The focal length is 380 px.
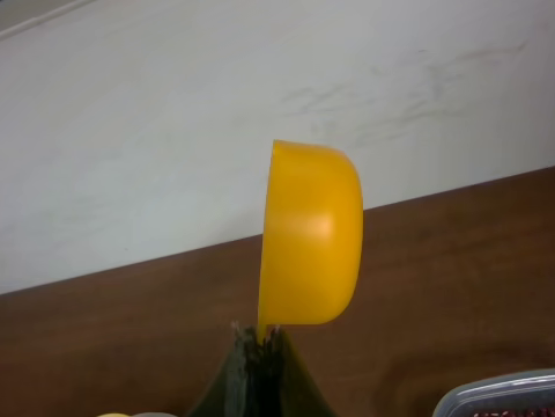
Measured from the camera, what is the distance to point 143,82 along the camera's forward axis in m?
0.428

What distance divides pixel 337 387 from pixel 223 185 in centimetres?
29.1

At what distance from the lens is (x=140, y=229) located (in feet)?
1.907

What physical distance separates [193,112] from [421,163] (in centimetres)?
30.7

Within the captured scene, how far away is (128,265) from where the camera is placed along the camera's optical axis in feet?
2.074

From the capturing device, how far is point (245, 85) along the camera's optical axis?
17.04 inches

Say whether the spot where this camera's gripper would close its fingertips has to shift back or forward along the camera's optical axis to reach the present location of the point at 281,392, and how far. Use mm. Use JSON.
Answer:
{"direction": "back", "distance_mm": 32}

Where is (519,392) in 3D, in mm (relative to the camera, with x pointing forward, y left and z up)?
(285, -182, -138)

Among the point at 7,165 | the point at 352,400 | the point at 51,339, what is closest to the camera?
the point at 352,400

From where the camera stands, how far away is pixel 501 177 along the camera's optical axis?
1.735 feet

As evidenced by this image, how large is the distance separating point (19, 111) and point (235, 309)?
36.7 centimetres

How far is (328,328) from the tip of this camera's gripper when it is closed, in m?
0.369

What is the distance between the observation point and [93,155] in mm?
491

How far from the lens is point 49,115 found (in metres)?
0.451

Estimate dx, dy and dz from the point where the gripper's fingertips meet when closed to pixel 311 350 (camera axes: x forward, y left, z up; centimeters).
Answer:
(33.3, -4.1, -12.6)

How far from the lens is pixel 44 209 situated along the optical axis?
54.9 cm

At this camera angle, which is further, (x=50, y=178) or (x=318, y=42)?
(x=50, y=178)

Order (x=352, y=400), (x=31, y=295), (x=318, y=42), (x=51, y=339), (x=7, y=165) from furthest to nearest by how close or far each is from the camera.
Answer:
(x=31, y=295) → (x=51, y=339) → (x=7, y=165) → (x=318, y=42) → (x=352, y=400)

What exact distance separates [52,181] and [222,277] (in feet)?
0.905

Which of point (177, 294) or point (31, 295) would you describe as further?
point (31, 295)

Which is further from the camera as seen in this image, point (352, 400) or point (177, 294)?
point (177, 294)

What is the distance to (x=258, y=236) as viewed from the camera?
59.0cm

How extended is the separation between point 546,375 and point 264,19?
1.303ft

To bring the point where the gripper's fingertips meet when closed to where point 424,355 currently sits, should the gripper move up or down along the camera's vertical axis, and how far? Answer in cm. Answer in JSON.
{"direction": "down", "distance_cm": 11.6}

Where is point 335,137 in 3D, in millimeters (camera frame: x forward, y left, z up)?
(481, -74, 91)

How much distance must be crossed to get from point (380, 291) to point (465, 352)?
0.110 metres

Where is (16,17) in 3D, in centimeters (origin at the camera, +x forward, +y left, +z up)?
(38.9, 27.8, 20.3)
